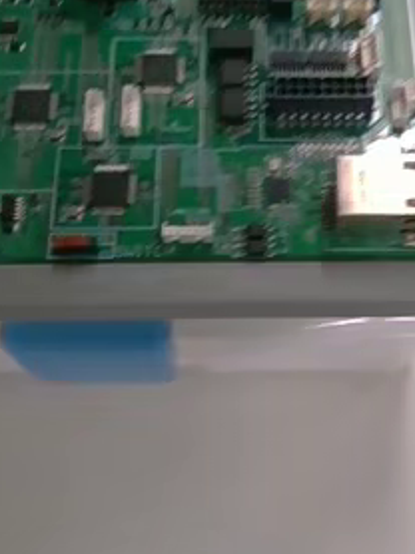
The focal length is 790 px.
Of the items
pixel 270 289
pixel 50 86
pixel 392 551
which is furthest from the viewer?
pixel 392 551

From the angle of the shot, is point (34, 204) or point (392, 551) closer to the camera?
point (34, 204)

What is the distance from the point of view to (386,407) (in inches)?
12.72

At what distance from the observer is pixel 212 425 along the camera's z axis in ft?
1.067

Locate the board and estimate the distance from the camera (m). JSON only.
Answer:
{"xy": [128, 52], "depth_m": 0.215}

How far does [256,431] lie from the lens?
323 mm

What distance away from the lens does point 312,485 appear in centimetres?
31.4

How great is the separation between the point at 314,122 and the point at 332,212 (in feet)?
0.086

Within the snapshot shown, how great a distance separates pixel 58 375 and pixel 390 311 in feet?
0.402

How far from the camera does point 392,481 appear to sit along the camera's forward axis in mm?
312

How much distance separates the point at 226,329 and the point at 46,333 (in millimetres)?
50

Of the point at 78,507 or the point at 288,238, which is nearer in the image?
the point at 288,238

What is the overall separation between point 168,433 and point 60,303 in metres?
0.146

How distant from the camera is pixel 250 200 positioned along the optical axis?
0.197 meters

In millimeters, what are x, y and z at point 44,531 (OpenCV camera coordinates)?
(-63, 99, 315)

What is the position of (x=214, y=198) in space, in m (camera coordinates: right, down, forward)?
(0.002, -0.020, 0.198)

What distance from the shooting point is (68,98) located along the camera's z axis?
211 mm

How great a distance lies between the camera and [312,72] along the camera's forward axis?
0.208 meters
